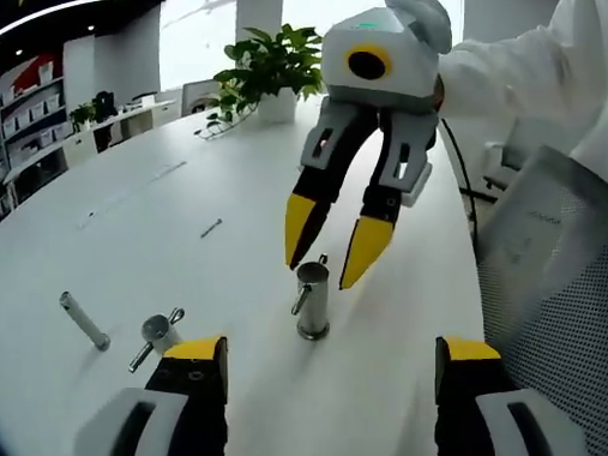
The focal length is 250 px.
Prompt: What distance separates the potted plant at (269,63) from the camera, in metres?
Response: 0.687 m.

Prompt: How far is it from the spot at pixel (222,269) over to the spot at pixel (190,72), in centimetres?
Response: 384.4 cm.

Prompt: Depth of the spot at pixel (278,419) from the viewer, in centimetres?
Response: 13.1 cm.

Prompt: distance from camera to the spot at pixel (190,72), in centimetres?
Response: 290.1 cm.

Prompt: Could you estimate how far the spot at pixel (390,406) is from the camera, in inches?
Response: 5.3 in.

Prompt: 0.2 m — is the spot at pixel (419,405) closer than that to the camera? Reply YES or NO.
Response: YES.

